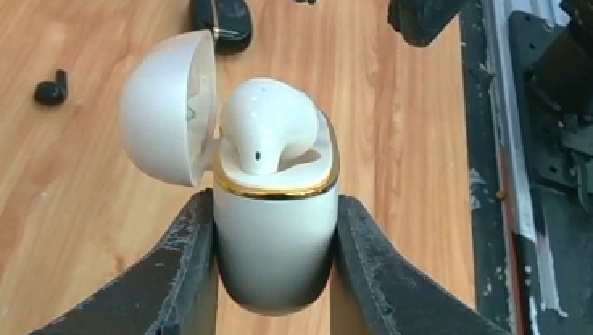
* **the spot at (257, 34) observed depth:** 0.505 m
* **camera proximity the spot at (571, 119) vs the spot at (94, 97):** the spot at (94, 97)
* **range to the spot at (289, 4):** 0.540 m
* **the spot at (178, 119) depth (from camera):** 0.112 m
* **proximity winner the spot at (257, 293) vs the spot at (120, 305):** the spot at (120, 305)
